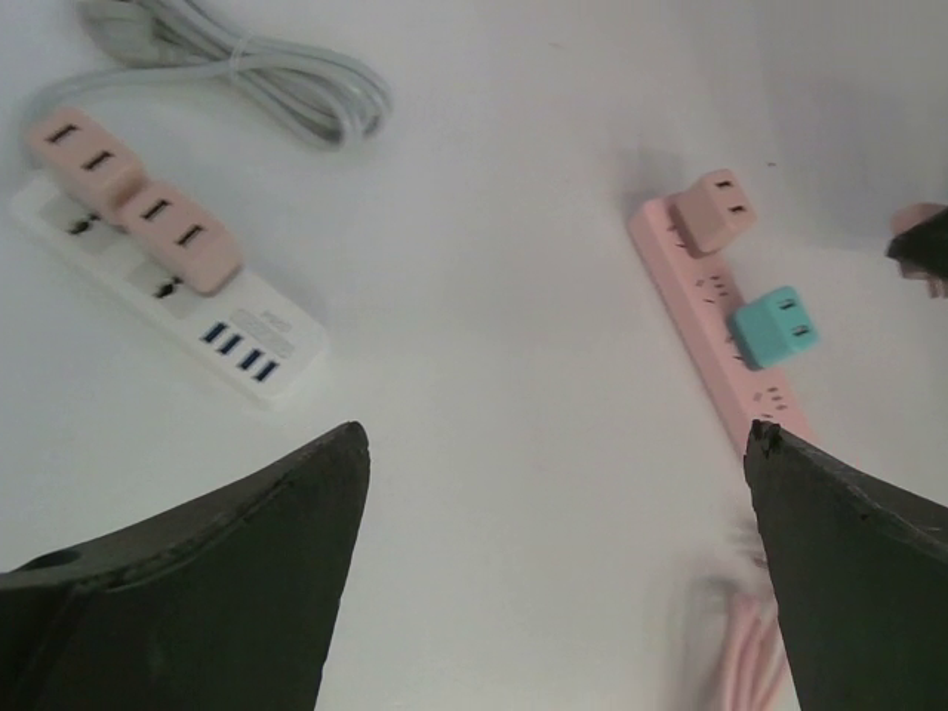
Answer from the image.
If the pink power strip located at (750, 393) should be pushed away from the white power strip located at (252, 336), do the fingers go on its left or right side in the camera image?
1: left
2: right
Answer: 1: left
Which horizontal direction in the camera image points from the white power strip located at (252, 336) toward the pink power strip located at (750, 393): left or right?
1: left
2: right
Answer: 2: right
